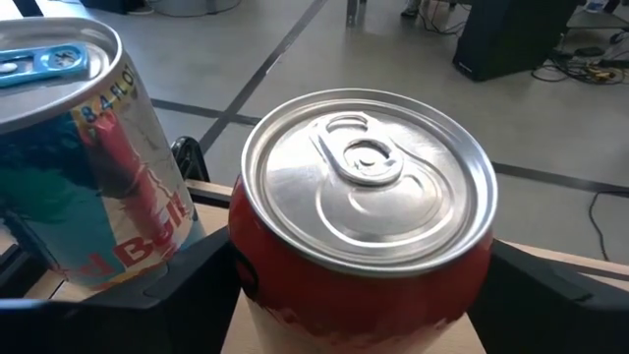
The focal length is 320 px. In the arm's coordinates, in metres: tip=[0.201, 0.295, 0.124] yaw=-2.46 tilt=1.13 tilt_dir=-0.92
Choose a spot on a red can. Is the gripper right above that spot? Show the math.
Red can: pixel (364, 197)
Where the gripper would land: (346, 236)
Gap right in the picture ≈ -0.003 m
Gap up in the picture ≈ -0.017 m (as if seen from straight overhead; perspective puts the point's pixel above the landing spot)
Picture right, in the arm's axes = (cos(yaw), sin(yaw)) = (cos(-2.46), sin(-2.46)) = (-0.777, -0.630)
Picture up, in the arm's axes = (-sin(yaw), cos(yaw)) = (0.630, -0.777)
Move = gap right × picture right + gap up × picture up = -0.003 × (-0.777, -0.630) + (-0.017) × (0.630, -0.777) = (-0.008, 0.015) m
Goal = tip + move = (0.201, 0.295) + (-0.008, 0.015) = (0.193, 0.310) m
Distance to move = √((-0.008)² + 0.015²) = 0.017 m
Lined up (within 0.02 m)? 0.017 < 0.02, so yes
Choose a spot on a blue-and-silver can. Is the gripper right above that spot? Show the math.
Blue-and-silver can: pixel (88, 156)
Where the gripper would land: (346, 236)
Gap right in the picture ≈ -0.068 m
Gap up in the picture ≈ -0.005 m (as if seen from straight overhead; perspective puts the point's pixel above the landing spot)
Picture right, in the arm's axes = (cos(yaw), sin(yaw)) = (cos(-2.46), sin(-2.46)) = (-0.777, -0.630)
Picture up, in the arm's axes = (-sin(yaw), cos(yaw)) = (0.630, -0.777)
Move = gap right × picture right + gap up × picture up = -0.068 × (-0.777, -0.630) + (-0.005) × (0.630, -0.777) = (0.050, 0.047) m
Goal = tip + move = (0.201, 0.295) + (0.050, 0.047) = (0.251, 0.342) m
Distance to move = √(0.050² + 0.047²) = 0.069 m
Lined up (within 0.02 m)? 0.069 ≥ 0.02, so no
